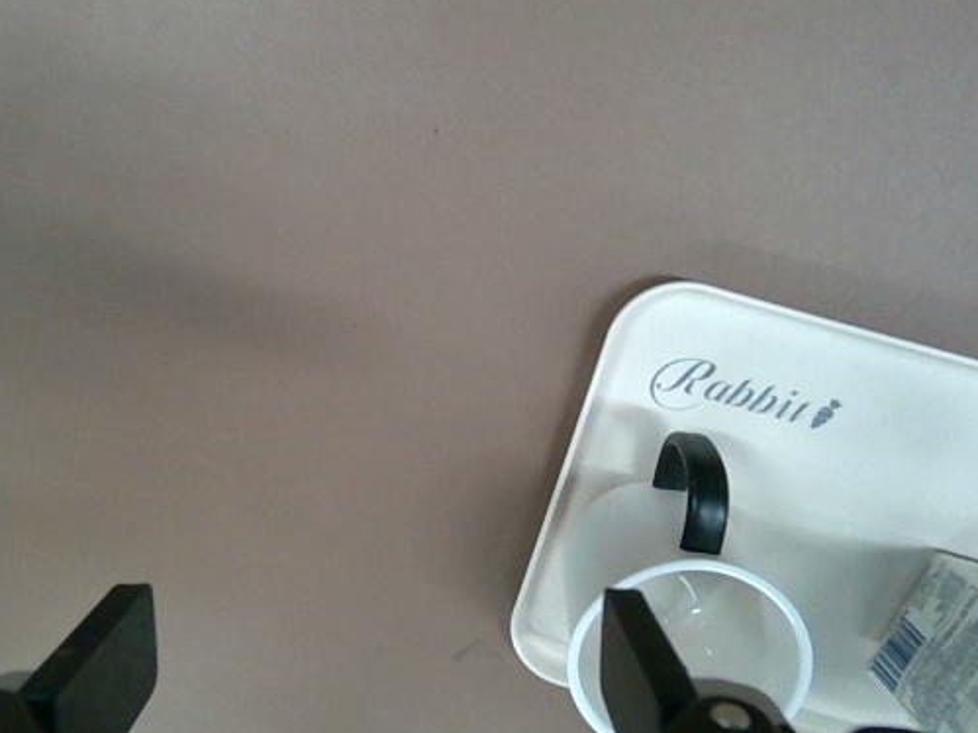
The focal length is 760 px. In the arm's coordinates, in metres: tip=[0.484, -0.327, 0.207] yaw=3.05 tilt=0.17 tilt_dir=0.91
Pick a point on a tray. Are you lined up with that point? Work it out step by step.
Tray: pixel (879, 451)
Spot straight below the gripper: (444, 369)
Offset right in the picture ≈ 0.203 m
Offset up in the picture ≈ -0.039 m
Picture right, in the arm's axes = (cos(yaw), sin(yaw)) = (cos(3.05), sin(3.05)) = (-0.996, 0.091)
Picture up, in the arm's axes = (-sin(yaw), cos(yaw)) = (-0.091, -0.996)
Move = offset right × picture right + offset up × picture up = 0.203 × (-0.996, 0.091) + (-0.039) × (-0.091, -0.996) = (-0.199, 0.057) m
Goal = tip + move = (0.484, -0.327) + (-0.199, 0.057) = (0.285, -0.270) m
Distance to move = √((-0.199)² + 0.057²) = 0.207 m
Lined up (within 0.02 m)? 0.207 ≥ 0.02, so no
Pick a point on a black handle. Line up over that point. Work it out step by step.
Black handle: pixel (690, 465)
Spot straight below the gripper: (444, 369)
Offset right in the picture ≈ 0.103 m
Offset up in the picture ≈ -0.023 m
Picture right, in the arm's axes = (cos(yaw), sin(yaw)) = (cos(3.05), sin(3.05)) = (-0.996, 0.091)
Picture up, in the arm's axes = (-sin(yaw), cos(yaw)) = (-0.091, -0.996)
Move = offset right × picture right + offset up × picture up = 0.103 × (-0.996, 0.091) + (-0.023) × (-0.091, -0.996) = (-0.100, 0.032) m
Goal = tip + move = (0.484, -0.327) + (-0.100, 0.032) = (0.384, -0.295) m
Distance to move = √((-0.100)² + 0.032²) = 0.105 m
Lined up before the move (within 0.02 m)? 0.105 ≥ 0.02, so no
